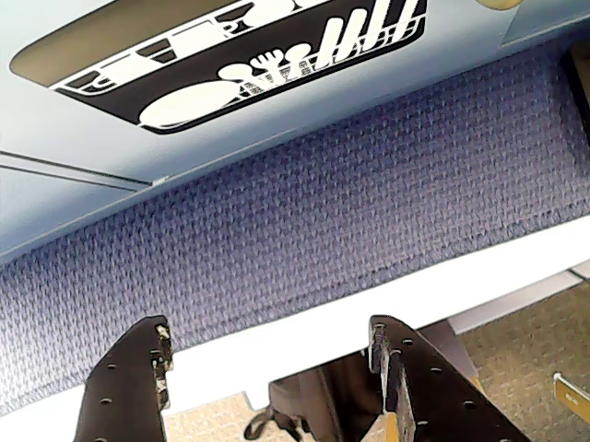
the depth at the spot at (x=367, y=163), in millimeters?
284 millimeters
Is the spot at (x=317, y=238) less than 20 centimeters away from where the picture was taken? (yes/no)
No
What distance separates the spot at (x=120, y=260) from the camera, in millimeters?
298 millimeters
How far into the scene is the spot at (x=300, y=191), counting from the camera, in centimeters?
28.7 centimeters
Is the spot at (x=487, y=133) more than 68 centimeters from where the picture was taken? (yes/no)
No
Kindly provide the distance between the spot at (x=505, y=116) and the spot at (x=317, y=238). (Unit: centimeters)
10.5 centimeters
